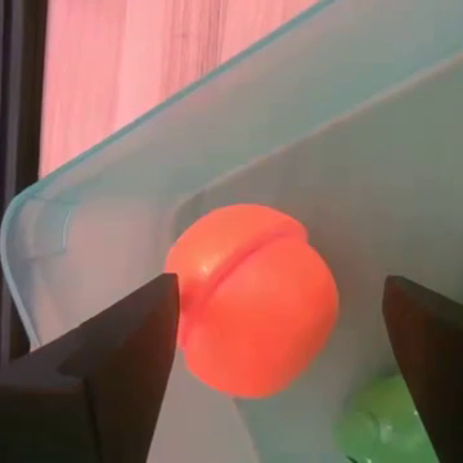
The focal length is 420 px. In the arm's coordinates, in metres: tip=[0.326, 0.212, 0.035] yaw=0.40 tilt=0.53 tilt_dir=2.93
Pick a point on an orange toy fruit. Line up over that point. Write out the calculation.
Orange toy fruit: pixel (257, 287)
Spot straight below the gripper: (287, 298)
Error right in the image ≈ -0.005 m
Error up in the image ≈ 0.003 m
Image right, in the arm's axes = (cos(yaw), sin(yaw)) = (cos(0.40), sin(0.40)) = (0.921, 0.389)
Image up, in the arm's axes = (-sin(yaw), cos(yaw)) = (-0.389, 0.921)
Move = error right × image right + error up × image up = -0.005 × (0.921, 0.389) + 0.003 × (-0.389, 0.921) = (-0.006, 0.001) m
New position = tip + move = (0.326, 0.212) + (-0.006, 0.001) = (0.320, 0.213) m
Distance to move = √((-0.006)² + 0.001²) = 0.006 m
Lined up before the move (within 0.02 m)? 0.006 < 0.02, so yes
